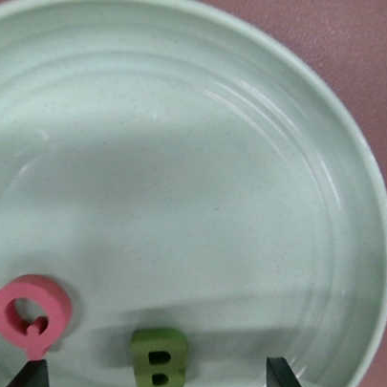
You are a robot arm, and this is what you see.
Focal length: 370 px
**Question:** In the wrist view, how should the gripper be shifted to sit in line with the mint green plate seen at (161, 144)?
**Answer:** Correction is 0.3 centimetres to the right and 9.4 centimetres up.

